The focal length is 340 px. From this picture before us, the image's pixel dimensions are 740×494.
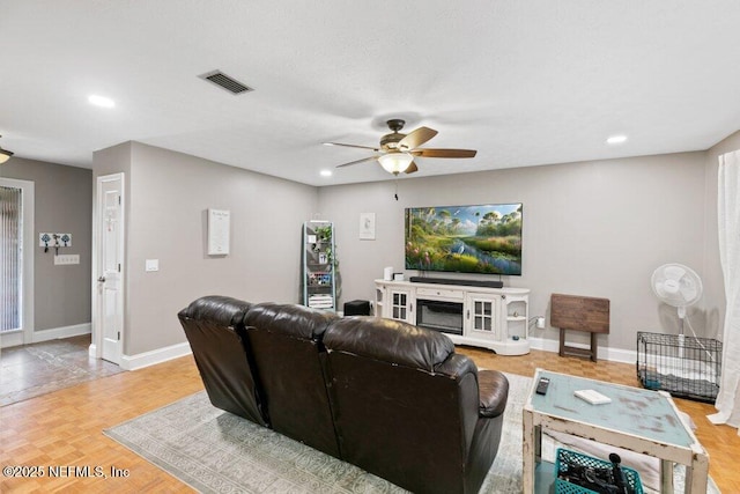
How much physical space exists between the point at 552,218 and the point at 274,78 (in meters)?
3.99

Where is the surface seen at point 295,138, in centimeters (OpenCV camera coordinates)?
(-79, -116, 364)

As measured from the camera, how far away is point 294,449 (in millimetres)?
2367

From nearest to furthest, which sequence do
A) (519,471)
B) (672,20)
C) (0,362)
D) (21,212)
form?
1. (672,20)
2. (519,471)
3. (0,362)
4. (21,212)

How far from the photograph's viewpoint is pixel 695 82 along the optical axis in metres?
2.29

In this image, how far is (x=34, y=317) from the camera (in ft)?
15.9

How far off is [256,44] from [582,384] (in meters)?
2.85

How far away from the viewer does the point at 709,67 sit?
2.11m

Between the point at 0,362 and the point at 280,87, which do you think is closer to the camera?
the point at 280,87

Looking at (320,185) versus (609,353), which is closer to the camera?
(609,353)

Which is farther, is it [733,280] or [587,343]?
[587,343]

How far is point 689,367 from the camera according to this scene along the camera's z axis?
3.88 m

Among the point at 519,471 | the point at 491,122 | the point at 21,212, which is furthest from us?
the point at 21,212

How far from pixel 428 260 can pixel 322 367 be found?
3.81 meters

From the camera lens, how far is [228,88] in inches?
98.3

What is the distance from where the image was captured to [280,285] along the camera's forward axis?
5.88 metres

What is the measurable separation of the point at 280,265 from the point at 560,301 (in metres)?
4.28

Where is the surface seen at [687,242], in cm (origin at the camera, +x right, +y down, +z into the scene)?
(371, -5, 399)

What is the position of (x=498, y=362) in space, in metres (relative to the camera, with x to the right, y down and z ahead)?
(1.60, 1.43, 4.24)

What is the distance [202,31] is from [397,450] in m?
2.46

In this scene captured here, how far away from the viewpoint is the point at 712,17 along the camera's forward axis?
1653mm

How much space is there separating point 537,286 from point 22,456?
5347mm

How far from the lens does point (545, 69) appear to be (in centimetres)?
217
